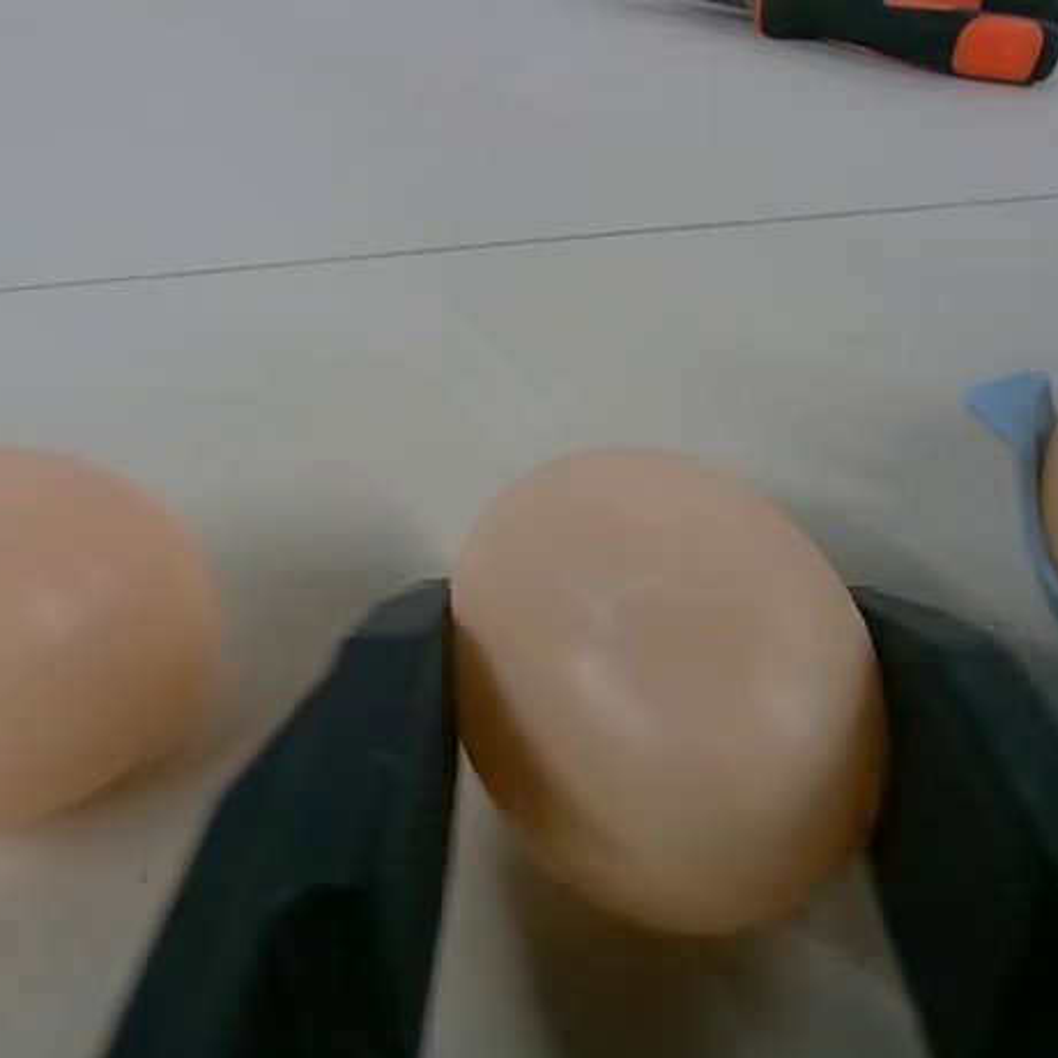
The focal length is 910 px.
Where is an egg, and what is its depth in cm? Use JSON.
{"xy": [40, 610], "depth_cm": 8.2}
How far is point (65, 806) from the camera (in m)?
0.092
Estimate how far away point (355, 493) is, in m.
0.145
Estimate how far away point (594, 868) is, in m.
0.080
